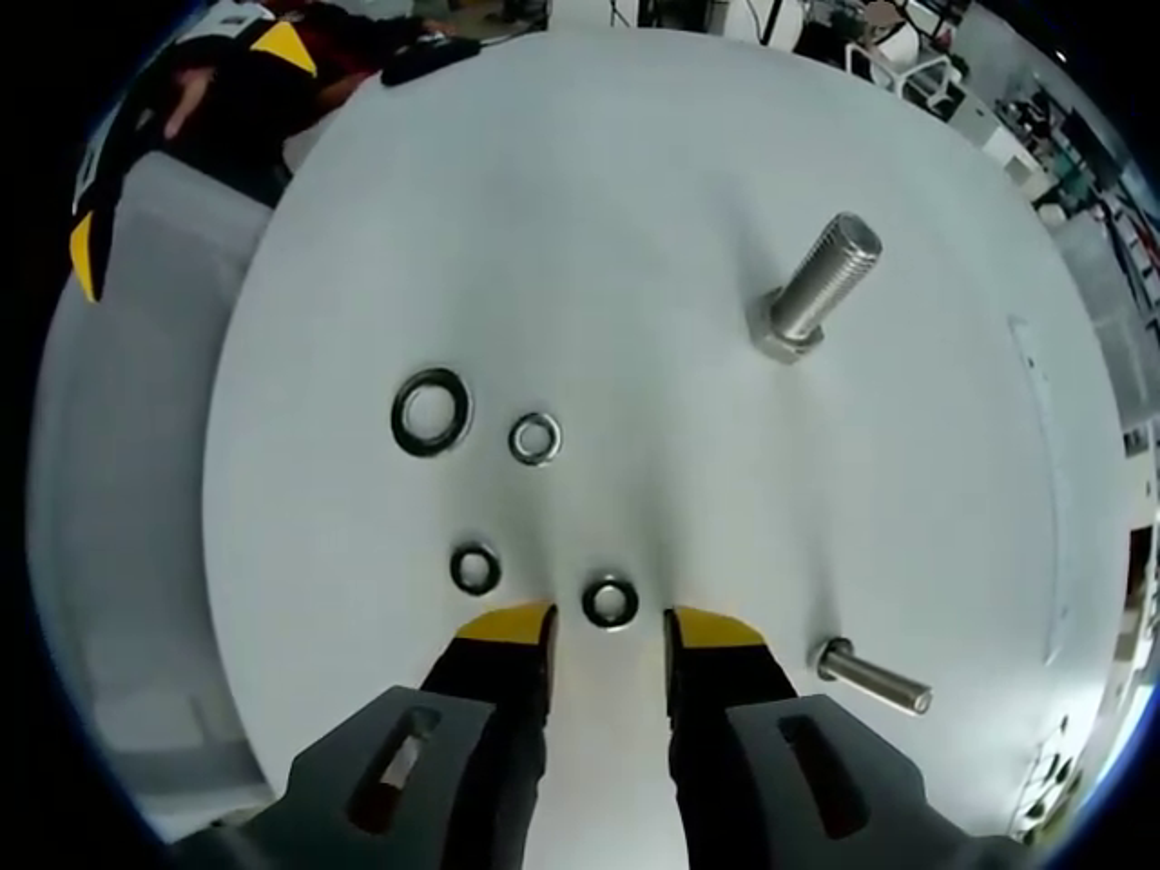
[INFO] small washer position in the image: (611, 600)
[INFO] measured depth of the small bolt: 8.1 cm
